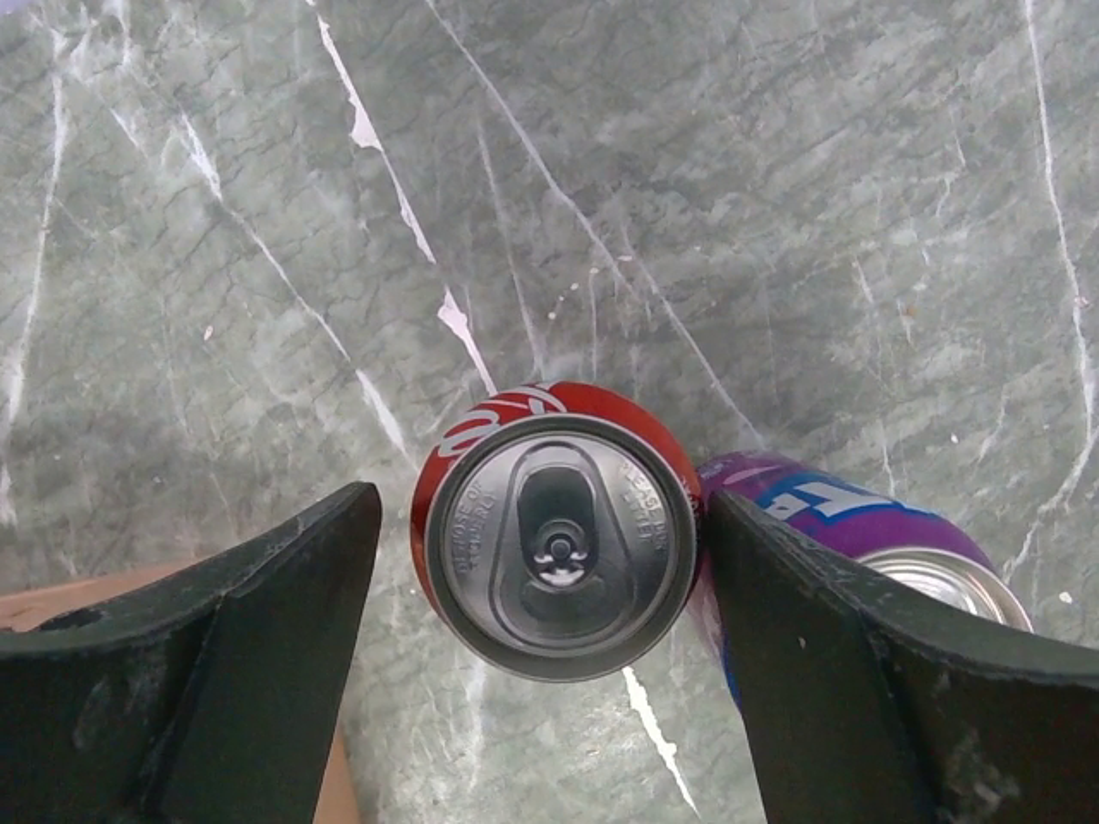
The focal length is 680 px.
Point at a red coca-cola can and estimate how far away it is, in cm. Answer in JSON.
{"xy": [558, 496], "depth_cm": 13.2}
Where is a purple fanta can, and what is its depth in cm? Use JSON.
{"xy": [905, 541], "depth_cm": 13.6}
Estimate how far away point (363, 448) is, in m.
0.246
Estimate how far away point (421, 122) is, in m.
0.239
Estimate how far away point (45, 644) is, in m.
0.062
